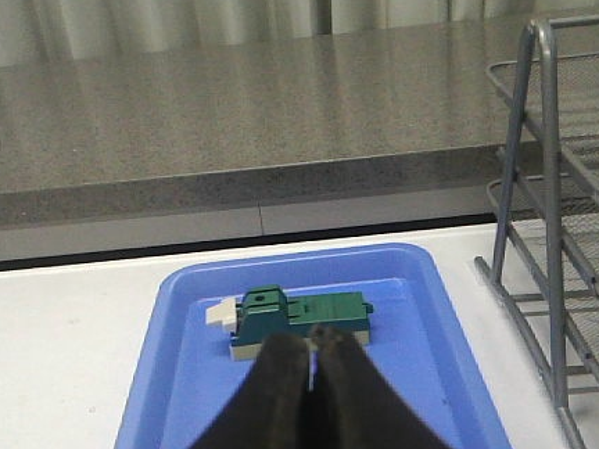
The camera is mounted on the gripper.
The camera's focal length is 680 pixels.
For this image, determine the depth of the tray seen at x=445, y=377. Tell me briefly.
The distance between the lens and the tray seen at x=445, y=377 is 52.6 centimetres.

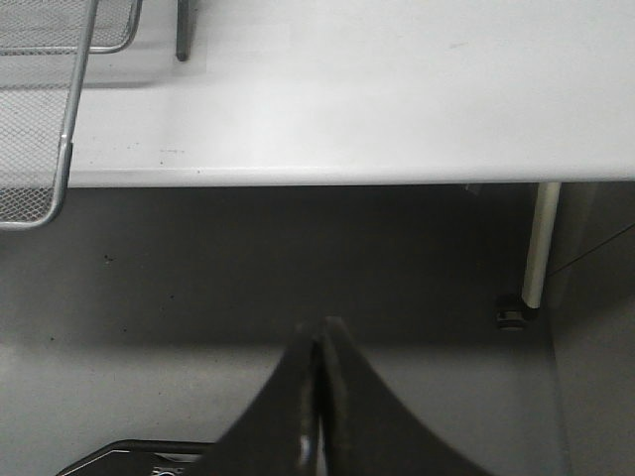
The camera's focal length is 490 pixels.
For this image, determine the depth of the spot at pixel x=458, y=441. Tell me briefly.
The distance between the lens and the spot at pixel x=458, y=441 is 98.9 centimetres.

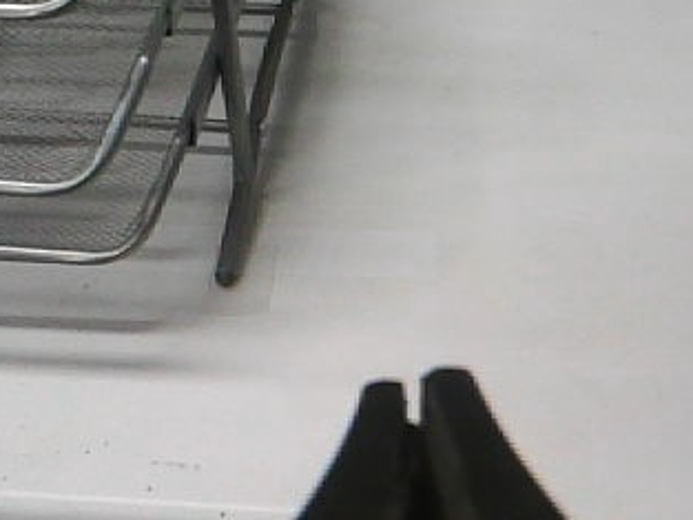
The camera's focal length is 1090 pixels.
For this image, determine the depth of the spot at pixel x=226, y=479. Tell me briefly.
The distance between the lens and the spot at pixel x=226, y=479 is 44.4 centimetres.

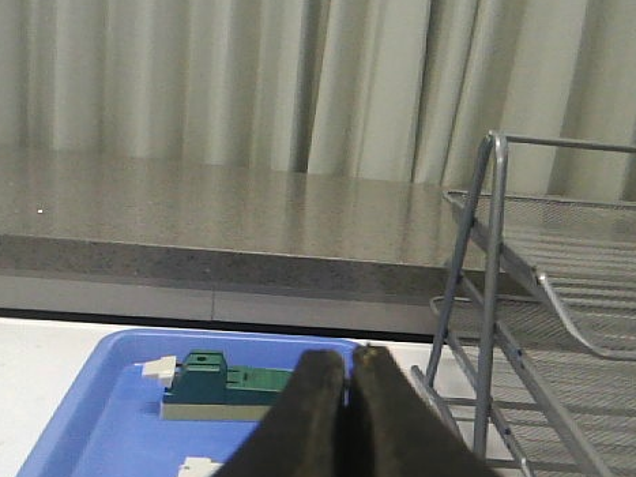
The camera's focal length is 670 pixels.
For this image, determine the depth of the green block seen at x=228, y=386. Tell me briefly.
The distance between the lens and the green block seen at x=228, y=386 is 57.0 centimetres.

